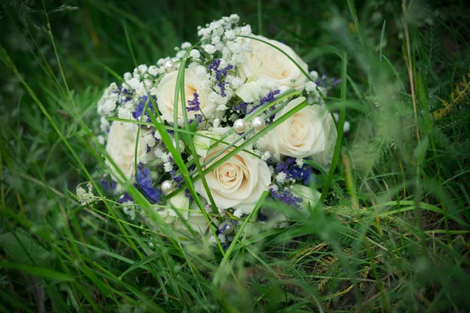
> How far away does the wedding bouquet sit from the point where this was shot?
44.3 cm
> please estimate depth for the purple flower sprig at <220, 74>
45.2 cm
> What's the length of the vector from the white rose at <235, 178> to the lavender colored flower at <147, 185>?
8.3 cm
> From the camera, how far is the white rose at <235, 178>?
44.6 cm
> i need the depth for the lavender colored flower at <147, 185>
45.8 cm
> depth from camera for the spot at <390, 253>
41.3 cm
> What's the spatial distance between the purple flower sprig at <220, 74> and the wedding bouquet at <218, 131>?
5.4 cm
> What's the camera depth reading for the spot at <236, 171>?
44.6 cm
